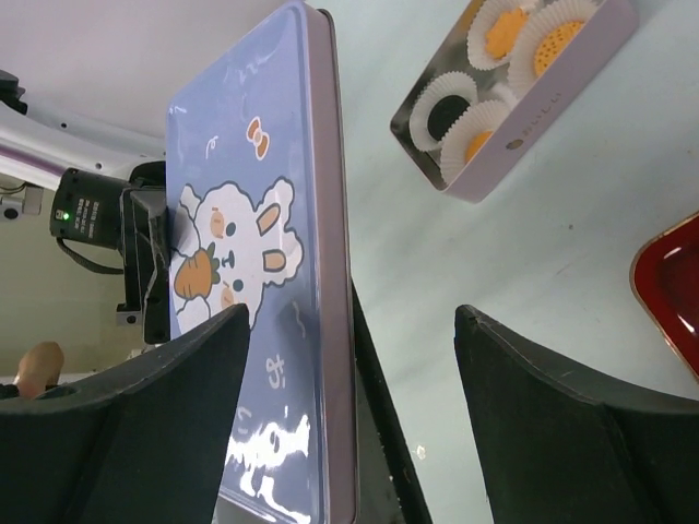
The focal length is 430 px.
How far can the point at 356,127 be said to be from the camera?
55.8 centimetres

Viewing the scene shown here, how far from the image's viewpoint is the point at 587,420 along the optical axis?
0.213 ft

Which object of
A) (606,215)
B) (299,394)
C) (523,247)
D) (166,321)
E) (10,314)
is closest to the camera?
(299,394)

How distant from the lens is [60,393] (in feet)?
0.251

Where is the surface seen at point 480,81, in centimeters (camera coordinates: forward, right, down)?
(39.3, 11.6, -16.9)

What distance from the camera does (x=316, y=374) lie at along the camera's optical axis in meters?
0.139

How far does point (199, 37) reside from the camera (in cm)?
74.4

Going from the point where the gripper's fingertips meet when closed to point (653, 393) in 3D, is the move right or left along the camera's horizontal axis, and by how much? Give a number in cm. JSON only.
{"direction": "right", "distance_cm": 5.3}

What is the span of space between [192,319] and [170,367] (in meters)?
0.115

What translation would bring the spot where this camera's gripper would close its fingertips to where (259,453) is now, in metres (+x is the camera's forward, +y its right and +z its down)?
(0.013, -0.035, 0.056)

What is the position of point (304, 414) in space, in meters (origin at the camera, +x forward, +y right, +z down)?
(0.144, -0.017, 0.051)

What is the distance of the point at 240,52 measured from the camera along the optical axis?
0.568ft

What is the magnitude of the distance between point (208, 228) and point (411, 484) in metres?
0.365

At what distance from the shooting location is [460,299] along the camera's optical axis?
0.407 m

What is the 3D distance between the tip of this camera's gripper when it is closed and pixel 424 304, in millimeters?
301

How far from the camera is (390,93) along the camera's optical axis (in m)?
0.511

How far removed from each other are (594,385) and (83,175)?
1.183ft

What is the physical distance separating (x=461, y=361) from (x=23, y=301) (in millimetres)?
1887

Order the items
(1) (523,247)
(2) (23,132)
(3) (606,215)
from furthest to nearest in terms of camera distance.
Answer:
(2) (23,132)
(1) (523,247)
(3) (606,215)

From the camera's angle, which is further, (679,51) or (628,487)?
(679,51)

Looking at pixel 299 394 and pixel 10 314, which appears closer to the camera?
pixel 299 394

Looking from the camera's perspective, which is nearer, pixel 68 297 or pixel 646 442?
pixel 646 442

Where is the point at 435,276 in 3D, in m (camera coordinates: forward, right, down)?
(0.432, 0.082, 0.012)

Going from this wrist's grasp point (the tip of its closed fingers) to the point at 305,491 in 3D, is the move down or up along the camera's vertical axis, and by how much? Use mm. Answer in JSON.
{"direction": "down", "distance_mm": 59}

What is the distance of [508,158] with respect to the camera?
367 millimetres

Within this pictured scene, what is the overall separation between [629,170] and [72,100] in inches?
34.89

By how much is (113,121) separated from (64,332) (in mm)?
1206
